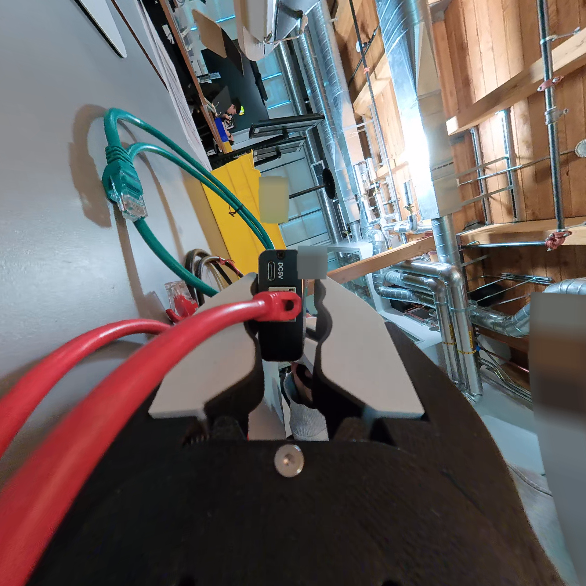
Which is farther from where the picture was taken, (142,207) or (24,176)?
(142,207)

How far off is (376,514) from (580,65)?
10.111 ft

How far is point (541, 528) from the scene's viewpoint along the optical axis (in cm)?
24.4

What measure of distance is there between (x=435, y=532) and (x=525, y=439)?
11.470 feet

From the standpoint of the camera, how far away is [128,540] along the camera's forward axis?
0.040m

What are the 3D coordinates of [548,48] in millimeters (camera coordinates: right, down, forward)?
(1598, -1528, 1535)

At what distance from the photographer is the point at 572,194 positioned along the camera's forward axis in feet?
6.968

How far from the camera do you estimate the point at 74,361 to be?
71 mm

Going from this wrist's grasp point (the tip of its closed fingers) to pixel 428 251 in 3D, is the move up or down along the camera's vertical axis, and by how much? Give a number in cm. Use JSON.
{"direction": "up", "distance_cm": 52.9}

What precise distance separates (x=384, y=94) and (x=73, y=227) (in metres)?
5.254

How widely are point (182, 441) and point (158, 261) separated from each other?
12.9 cm

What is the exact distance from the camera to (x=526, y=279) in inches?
107.71

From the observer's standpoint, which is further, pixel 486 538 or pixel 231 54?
pixel 231 54

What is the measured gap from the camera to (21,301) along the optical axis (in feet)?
0.220

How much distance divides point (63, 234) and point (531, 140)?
11.454 feet

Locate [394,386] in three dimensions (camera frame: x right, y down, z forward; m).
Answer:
(0.028, 0.026, 0.069)

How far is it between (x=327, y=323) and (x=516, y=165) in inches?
139.35

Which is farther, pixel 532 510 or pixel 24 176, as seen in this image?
pixel 532 510

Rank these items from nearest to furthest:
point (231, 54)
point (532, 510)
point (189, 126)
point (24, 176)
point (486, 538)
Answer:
1. point (486, 538)
2. point (24, 176)
3. point (532, 510)
4. point (189, 126)
5. point (231, 54)

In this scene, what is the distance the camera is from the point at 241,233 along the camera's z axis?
0.444 meters

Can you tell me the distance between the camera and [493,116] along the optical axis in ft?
8.283

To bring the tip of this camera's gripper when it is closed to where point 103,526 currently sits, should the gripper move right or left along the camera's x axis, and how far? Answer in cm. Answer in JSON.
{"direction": "left", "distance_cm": 3.1}

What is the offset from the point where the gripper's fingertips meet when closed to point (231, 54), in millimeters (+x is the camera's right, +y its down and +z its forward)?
(-510, -1984, 1910)

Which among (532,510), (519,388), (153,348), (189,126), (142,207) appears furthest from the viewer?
(519,388)

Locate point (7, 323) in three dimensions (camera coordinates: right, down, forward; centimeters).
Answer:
(-7.2, 0.8, 6.2)

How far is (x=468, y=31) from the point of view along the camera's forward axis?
2487 millimetres

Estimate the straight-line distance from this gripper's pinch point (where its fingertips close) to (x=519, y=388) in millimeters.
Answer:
3664
